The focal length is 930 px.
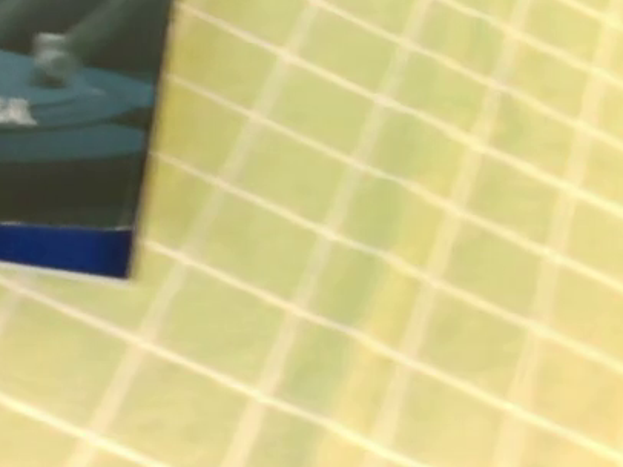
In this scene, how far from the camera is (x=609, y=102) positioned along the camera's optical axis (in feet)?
1.56

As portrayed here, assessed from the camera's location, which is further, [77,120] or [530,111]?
[530,111]

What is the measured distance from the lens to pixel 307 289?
379 mm

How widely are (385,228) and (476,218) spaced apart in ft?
0.15

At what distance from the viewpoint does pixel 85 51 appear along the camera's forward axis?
392 mm

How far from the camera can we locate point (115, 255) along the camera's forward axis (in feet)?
1.18

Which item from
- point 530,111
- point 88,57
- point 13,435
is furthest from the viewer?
point 530,111

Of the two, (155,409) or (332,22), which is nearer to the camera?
(155,409)

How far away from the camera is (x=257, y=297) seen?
37.1 cm

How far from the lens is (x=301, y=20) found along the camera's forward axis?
1.469 feet

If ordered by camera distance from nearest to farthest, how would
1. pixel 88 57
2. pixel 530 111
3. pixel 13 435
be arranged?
pixel 13 435 → pixel 88 57 → pixel 530 111

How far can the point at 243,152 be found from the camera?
0.40 metres

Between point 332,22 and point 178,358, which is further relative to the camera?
point 332,22

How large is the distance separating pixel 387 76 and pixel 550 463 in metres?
0.19

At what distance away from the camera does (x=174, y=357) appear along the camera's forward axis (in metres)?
0.35

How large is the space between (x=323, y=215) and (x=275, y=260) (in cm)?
3.2

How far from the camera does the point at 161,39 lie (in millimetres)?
409

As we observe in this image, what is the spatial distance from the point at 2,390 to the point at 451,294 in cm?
18.3

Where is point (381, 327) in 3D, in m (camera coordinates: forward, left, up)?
(0.378, -0.029, -0.039)

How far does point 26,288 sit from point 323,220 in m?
0.12

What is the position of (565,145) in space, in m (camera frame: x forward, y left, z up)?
(0.453, -0.123, 0.043)

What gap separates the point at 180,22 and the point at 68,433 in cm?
19.6

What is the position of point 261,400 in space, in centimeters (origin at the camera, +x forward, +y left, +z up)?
(35.0, 1.9, -6.3)
